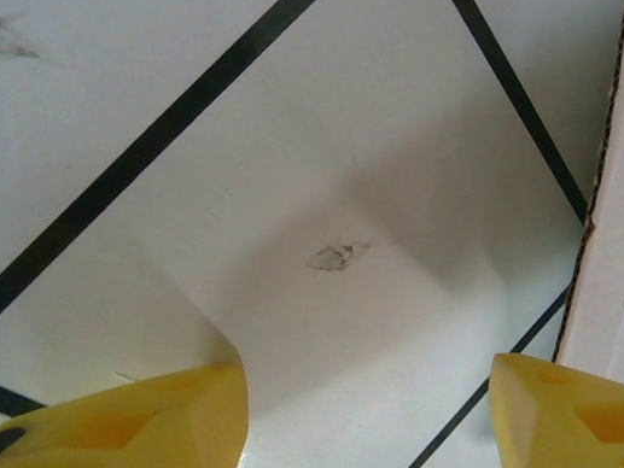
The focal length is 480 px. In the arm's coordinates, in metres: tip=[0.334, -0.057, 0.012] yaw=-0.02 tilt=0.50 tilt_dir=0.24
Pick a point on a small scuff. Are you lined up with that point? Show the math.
Small scuff: at (334, 257)
Where the gripper would land: (352, 360)
Error right in the picture ≈ -0.003 m
Error up in the picture ≈ 0.024 m
Picture right, in the arm's axes = (cos(yaw), sin(yaw)) = (cos(-0.02), sin(-0.02)) = (1.000, -0.020)
Picture up, in the arm's axes = (-sin(yaw), cos(yaw)) = (0.020, 1.000)
Move = error right × picture right + error up × picture up = -0.003 × (1.000, -0.020) + 0.024 × (0.020, 1.000) = (-0.003, 0.024) m
New position = tip + move = (0.334, -0.057) + (-0.003, 0.024) = (0.331, -0.033) m
Length of the move = √((-0.003)² + 0.024²) = 0.024 m
Lined up (within 0.02 m)? 0.024 ≥ 0.02, so no
